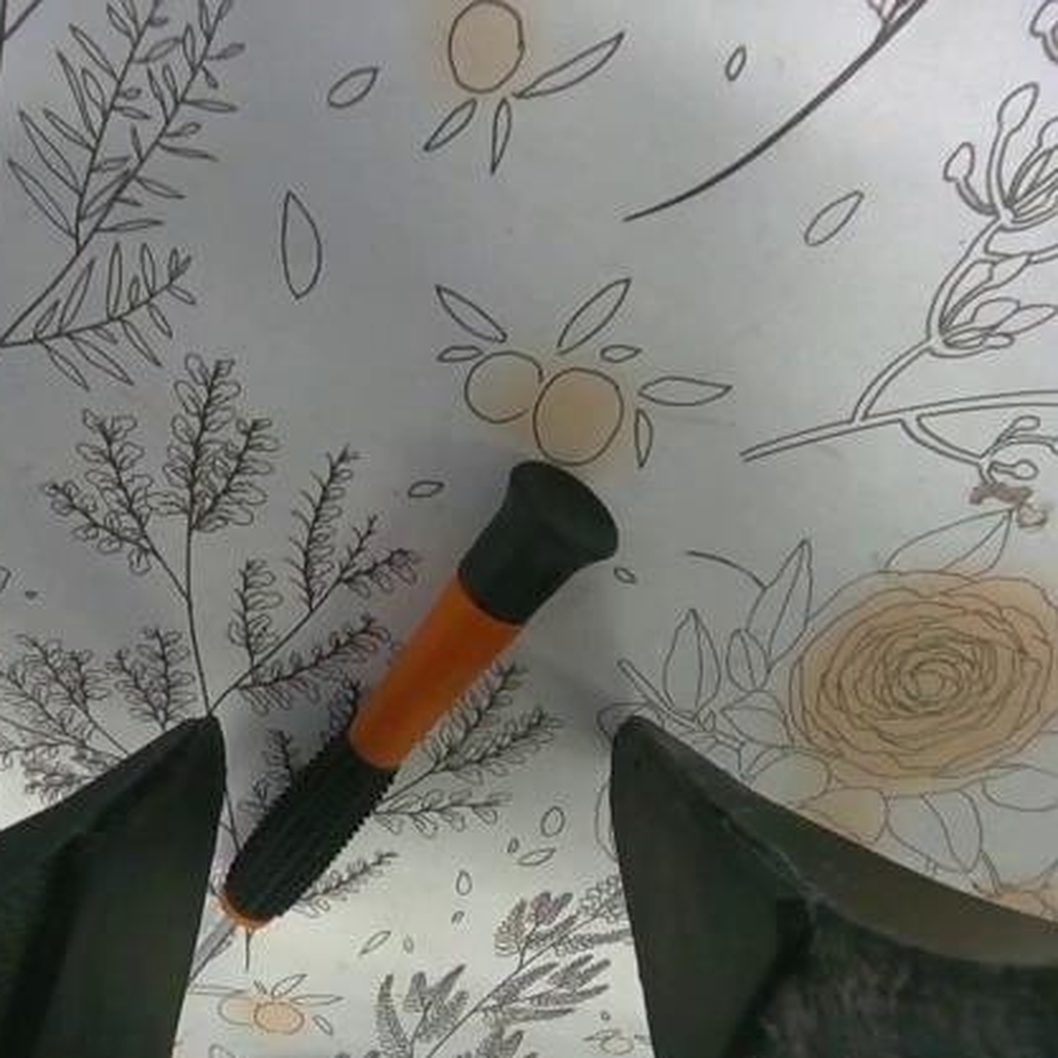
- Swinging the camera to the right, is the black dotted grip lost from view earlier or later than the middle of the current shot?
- earlier
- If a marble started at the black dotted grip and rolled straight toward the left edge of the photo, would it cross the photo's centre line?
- no
